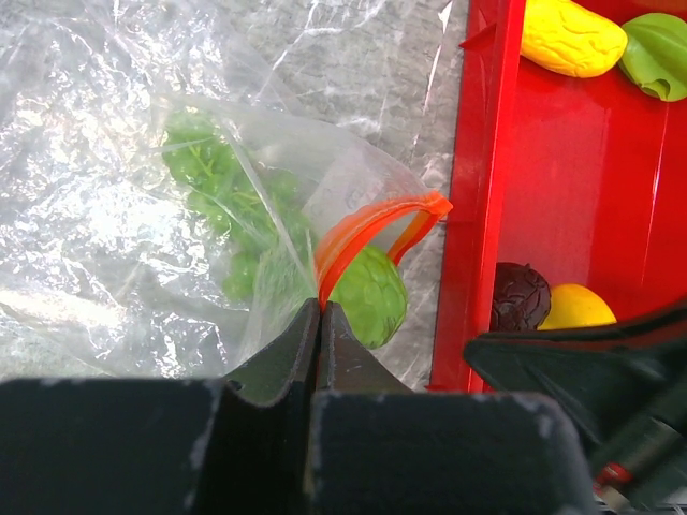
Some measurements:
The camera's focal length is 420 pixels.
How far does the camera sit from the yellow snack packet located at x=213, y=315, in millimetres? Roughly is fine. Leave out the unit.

No yellow snack packet visible

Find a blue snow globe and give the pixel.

Not found

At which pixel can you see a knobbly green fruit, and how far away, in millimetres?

x=370, y=295, 243 mm

